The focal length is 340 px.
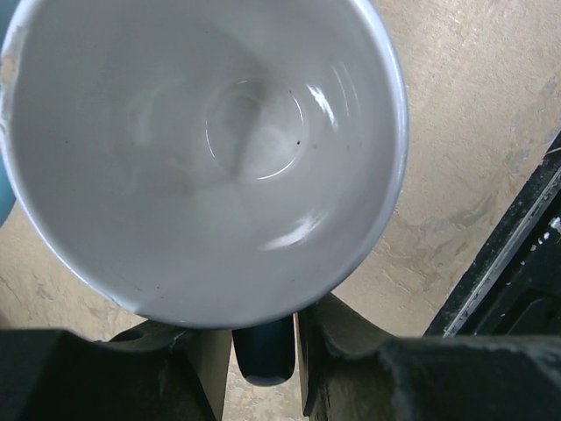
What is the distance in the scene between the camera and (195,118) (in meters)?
0.15

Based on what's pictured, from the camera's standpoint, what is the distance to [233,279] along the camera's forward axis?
10.0 cm

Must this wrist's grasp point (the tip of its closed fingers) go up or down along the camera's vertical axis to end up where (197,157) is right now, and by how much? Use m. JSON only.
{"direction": "up", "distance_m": 0.050}

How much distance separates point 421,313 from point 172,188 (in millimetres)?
171

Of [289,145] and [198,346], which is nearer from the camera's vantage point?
[198,346]

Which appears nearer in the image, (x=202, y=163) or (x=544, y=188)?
(x=202, y=163)

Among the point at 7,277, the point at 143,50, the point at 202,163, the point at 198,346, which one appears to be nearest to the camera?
the point at 198,346

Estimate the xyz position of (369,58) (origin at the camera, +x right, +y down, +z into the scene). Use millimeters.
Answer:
(19, -34, 75)

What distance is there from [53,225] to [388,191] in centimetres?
7.7

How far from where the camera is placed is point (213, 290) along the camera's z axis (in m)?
0.09

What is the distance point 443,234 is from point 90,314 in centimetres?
22.6

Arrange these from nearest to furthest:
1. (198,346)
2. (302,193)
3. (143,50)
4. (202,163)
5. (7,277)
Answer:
(198,346) → (143,50) → (302,193) → (202,163) → (7,277)

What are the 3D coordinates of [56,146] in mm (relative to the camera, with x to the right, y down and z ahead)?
(-56, -17, 83)

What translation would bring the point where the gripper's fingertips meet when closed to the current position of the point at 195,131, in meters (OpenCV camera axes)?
(-0.032, -0.062, 0.004)

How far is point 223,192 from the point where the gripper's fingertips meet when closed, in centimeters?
4.1

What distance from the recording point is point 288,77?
0.14 meters

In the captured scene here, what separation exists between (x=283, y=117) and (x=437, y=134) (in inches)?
3.14

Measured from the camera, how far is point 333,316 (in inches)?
3.44

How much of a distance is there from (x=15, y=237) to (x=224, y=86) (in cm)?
16.0

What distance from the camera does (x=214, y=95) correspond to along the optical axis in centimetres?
15.3

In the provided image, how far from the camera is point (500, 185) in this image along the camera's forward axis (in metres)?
0.18

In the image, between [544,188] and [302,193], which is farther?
[544,188]

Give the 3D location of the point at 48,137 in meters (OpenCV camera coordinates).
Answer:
(-0.057, -0.018, 0.081)

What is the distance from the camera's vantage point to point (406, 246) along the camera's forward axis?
19.7 cm

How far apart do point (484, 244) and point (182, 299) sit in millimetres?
178

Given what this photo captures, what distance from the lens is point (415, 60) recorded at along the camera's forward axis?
161 millimetres

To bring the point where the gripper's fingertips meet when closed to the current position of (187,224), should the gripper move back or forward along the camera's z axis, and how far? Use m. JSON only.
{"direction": "back", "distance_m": 0.026}
